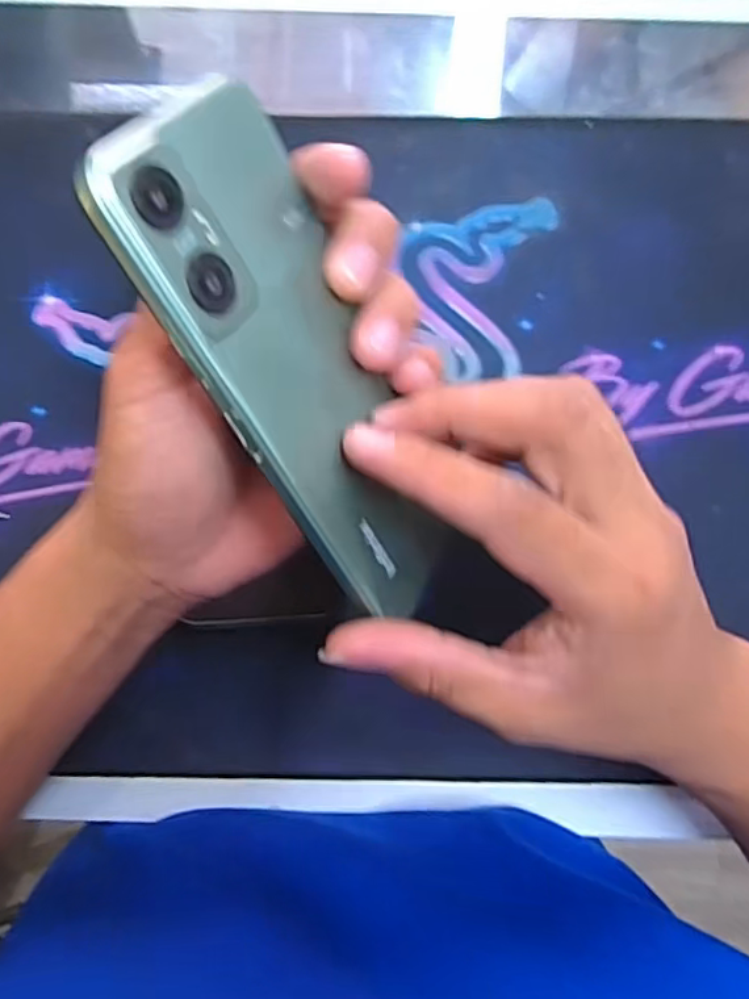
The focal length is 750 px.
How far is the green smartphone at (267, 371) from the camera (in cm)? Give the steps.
Edge pixels: (105, 133), (419, 605)
Actual size across the line of sight ≈ 16.7 cm
Apparent size = √((419 − 105)² + (605 − 133)²) = 567 px
Depth = focal length × actual size ÷ apparent size = 750 × 16.7 ÷ 567 = 22.1 cm
